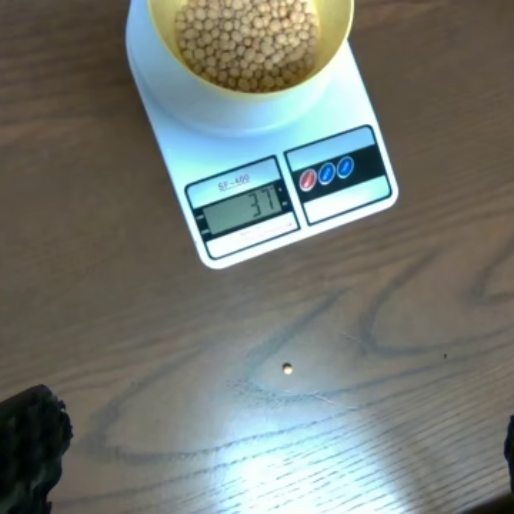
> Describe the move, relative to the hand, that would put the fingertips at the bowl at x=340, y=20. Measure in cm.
3.0 centimetres to the right, 7.8 centimetres up, 24.9 centimetres forward
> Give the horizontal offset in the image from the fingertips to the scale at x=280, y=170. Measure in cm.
0.8 centimetres to the left
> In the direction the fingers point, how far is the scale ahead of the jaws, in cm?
roughly 25.2 centimetres
